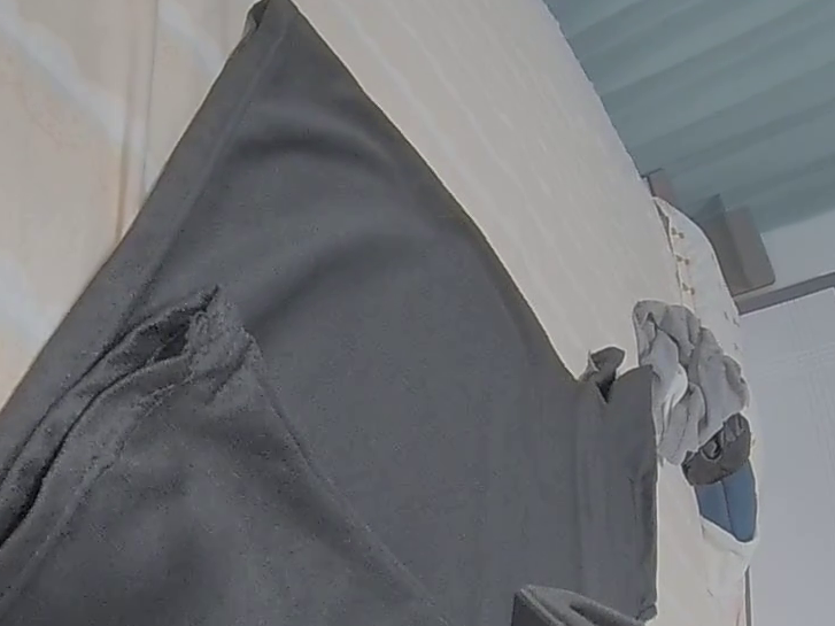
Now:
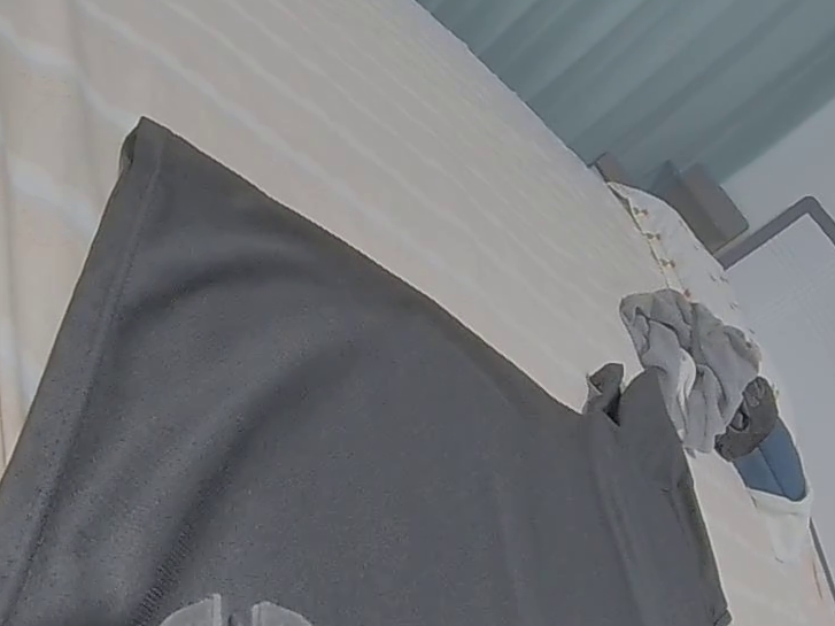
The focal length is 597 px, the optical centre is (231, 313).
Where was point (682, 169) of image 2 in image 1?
[729, 207]
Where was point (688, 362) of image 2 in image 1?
[682, 377]
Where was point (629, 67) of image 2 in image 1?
[707, 94]
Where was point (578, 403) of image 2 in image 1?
[576, 370]
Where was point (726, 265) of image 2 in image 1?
[742, 310]
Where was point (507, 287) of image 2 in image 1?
[540, 248]
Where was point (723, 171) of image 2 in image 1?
[765, 222]
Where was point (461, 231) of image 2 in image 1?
[513, 185]
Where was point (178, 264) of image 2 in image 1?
[283, 122]
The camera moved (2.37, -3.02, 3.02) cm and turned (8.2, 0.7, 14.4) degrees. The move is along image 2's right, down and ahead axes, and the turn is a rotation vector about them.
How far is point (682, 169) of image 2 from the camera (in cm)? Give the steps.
In image 1: (729, 207)
Lens distortion: too large to triangulate
Estimated depth ≈ 167.2 cm
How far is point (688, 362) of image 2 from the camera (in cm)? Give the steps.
In image 1: (682, 377)
Lens distortion: too large to triangulate
Estimated depth ≈ 63.4 cm
